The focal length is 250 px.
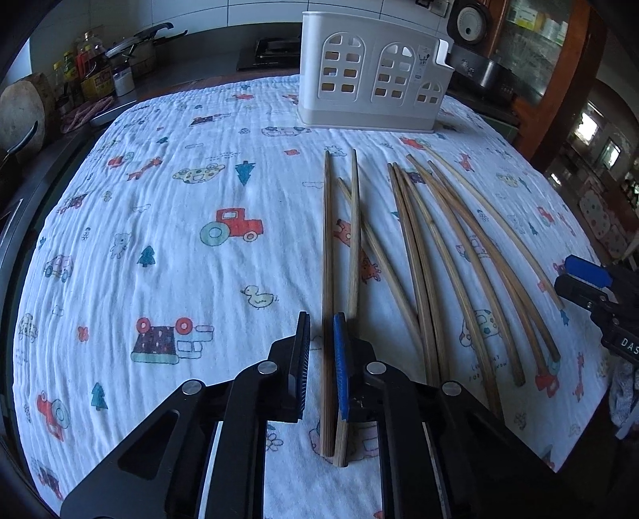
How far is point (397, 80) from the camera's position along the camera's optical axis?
0.219 m

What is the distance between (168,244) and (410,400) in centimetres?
17.2

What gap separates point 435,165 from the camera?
0.234 meters

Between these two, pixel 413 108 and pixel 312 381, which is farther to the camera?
pixel 413 108

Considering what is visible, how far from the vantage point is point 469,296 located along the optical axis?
151mm

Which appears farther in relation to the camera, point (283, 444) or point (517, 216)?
point (517, 216)

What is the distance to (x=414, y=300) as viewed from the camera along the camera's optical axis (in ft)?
0.482

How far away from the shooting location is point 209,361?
0.114 metres

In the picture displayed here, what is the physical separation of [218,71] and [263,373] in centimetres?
71.0

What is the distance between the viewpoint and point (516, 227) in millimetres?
203

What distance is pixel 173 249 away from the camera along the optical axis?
0.150 m

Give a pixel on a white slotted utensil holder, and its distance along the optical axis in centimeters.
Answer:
(372, 76), 21.2 centimeters

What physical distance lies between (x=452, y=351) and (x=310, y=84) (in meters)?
0.277

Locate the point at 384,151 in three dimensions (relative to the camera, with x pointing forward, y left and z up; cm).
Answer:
(23.8, -6.6, 11.2)

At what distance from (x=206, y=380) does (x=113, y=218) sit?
0.168 meters

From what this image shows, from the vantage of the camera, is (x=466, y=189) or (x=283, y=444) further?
(x=466, y=189)

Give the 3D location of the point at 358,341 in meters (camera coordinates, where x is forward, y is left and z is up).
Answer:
(0.099, -0.015, -0.035)

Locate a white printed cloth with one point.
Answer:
(168,224)

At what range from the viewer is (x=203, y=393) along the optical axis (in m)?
0.063
